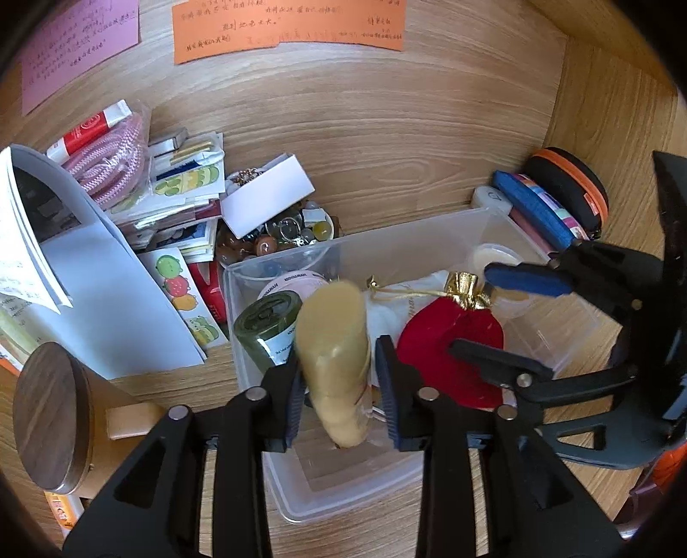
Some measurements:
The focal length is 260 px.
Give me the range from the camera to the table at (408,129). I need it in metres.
0.256 metres
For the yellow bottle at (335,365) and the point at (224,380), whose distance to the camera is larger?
the point at (224,380)
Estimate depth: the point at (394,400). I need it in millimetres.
77 millimetres
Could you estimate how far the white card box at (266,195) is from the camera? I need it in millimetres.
183 millimetres
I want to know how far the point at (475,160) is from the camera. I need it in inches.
12.6 inches
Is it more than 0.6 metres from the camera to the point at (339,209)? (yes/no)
no
